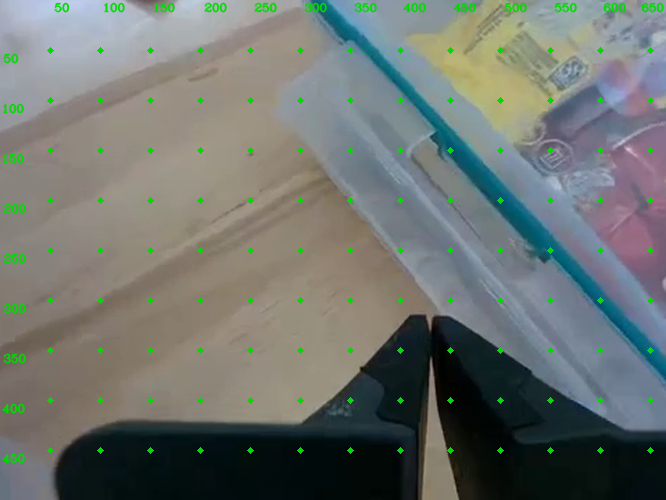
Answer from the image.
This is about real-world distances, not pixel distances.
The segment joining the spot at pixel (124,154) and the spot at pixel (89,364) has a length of 0.10 m.
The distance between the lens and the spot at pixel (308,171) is 0.22 m.
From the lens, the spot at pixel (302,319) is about 0.19 m away.
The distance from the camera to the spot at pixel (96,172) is 0.22 m.
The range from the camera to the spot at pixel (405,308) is 0.19 m.
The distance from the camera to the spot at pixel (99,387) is 0.18 m.
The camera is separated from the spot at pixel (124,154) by 0.23 m.
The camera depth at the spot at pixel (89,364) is 0.19 m.
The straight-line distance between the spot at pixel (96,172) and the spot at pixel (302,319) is 0.12 m.
